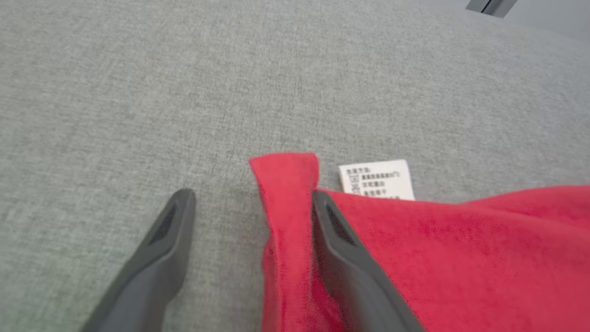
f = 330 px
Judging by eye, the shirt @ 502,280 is 109 mm from the camera.
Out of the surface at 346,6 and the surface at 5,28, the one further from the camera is the surface at 346,6.
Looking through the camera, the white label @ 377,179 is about 127 mm away.
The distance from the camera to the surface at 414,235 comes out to 115 mm.
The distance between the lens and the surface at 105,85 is 133 mm.
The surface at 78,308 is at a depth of 82 mm.
